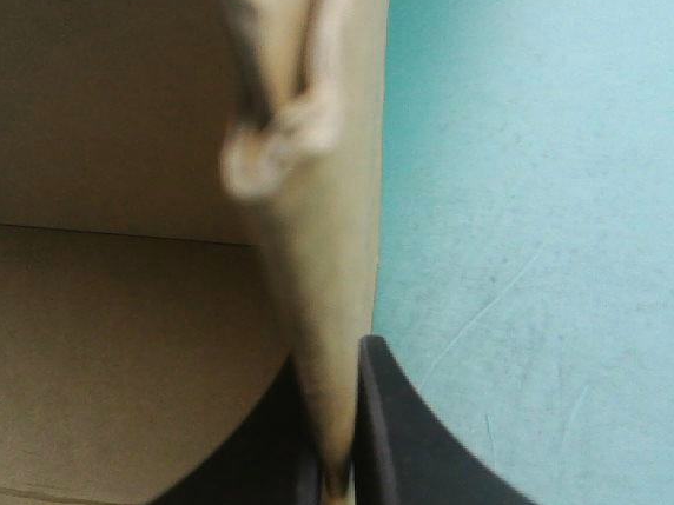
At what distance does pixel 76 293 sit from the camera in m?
0.23

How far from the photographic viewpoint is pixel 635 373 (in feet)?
0.66

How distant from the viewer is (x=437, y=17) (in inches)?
11.35

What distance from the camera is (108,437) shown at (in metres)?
0.20

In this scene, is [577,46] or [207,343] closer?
[207,343]

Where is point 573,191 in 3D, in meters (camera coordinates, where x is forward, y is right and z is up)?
(0.237, 0.096, 0.025)

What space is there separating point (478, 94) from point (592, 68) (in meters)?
0.05

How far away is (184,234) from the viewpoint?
23.8cm

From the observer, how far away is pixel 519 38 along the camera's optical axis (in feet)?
0.91

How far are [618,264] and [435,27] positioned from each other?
0.472 feet

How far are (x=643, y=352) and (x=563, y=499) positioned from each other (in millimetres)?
58

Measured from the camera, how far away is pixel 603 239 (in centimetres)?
22.6

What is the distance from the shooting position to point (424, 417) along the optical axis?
89mm

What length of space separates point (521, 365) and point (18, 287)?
0.19 meters

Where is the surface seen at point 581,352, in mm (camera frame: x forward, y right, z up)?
(207, 85, -35)

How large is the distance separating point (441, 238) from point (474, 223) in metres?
0.01

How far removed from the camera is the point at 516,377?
20.5cm

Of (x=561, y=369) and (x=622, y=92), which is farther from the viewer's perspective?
(x=622, y=92)

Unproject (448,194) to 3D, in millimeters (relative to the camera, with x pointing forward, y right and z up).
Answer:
(240, 46, 24)

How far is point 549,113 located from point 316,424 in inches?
8.42
